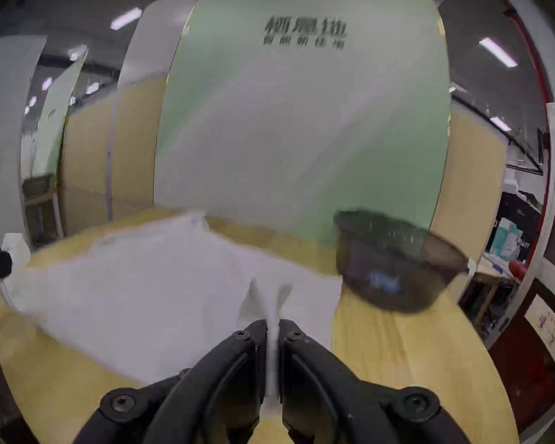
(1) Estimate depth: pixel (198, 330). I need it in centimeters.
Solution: Roughly 23.1 cm
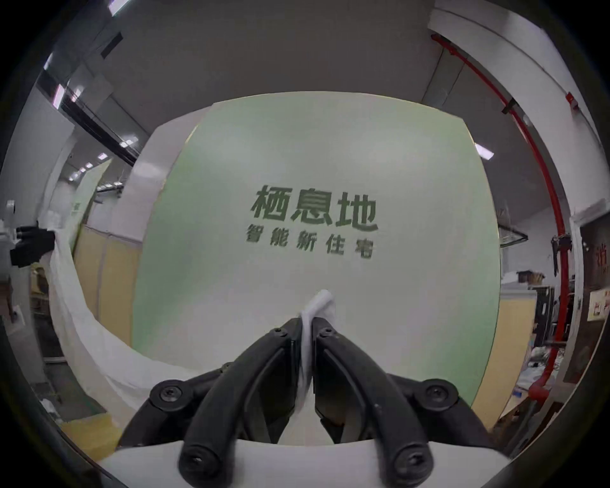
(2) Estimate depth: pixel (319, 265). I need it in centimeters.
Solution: Roughly 38.4 cm
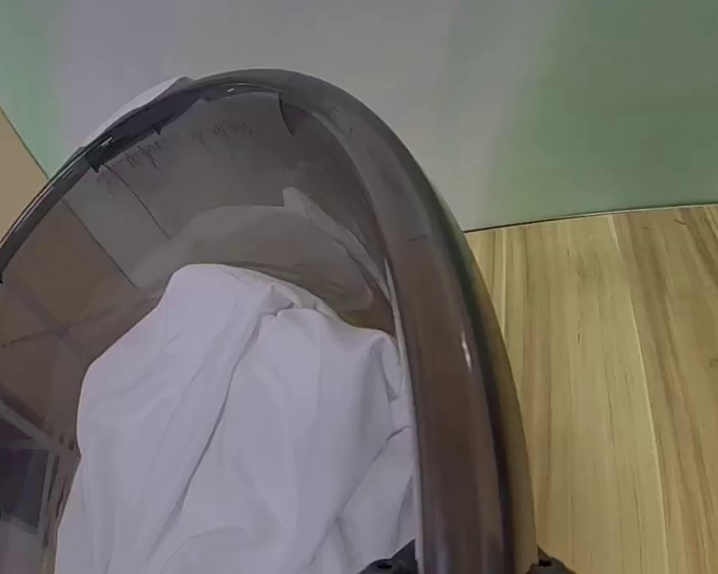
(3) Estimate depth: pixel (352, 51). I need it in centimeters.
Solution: Roughly 44.5 cm
